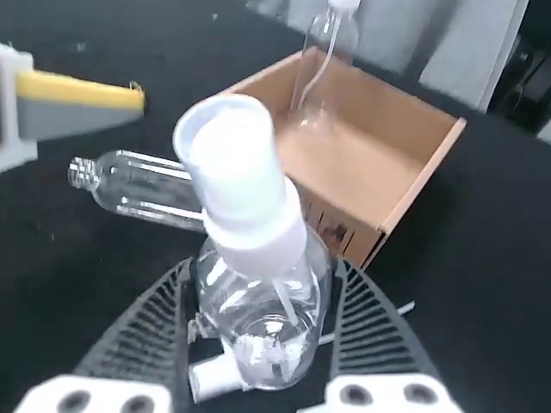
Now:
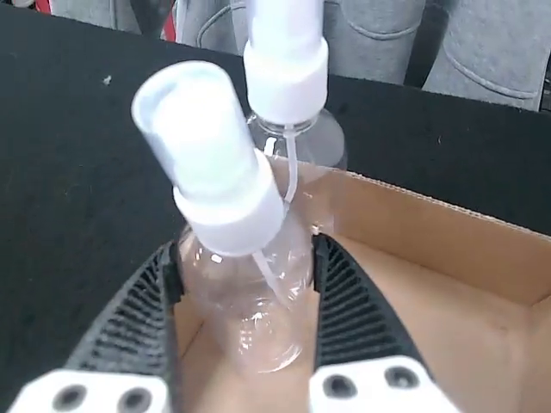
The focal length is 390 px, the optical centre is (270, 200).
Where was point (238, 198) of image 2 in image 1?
moved
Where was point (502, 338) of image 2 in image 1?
[400, 159]
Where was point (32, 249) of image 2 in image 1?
[148, 67]
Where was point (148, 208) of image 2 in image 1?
[219, 68]
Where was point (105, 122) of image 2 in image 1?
[195, 24]
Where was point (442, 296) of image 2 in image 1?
[375, 138]
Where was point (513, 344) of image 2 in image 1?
[405, 162]
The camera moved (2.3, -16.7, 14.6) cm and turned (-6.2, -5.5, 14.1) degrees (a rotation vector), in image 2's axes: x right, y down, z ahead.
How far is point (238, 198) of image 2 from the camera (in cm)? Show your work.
Match in image 1: it moved, so can't triangulate
Depth ~ 8.4 cm
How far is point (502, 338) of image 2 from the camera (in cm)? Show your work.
Match in image 1: (400, 159)
Lens distortion: small
With the camera's turn undone = (400, 159) rotated by (6.2, 5.5, -14.1) degrees = (426, 76)
Parallax in y = 76 - 338 = -262 px
Pixels from centre = 76 - 200 = -124 px
Depth = (focal length * move down - pixels from centre * move ahead) / parallax = (390 * (-16.7) - (-124) * 14.6) / (-262) = (-6513 - (-1810.4)) / (-262) = -4702.6 / (-262) = 17.9 cm
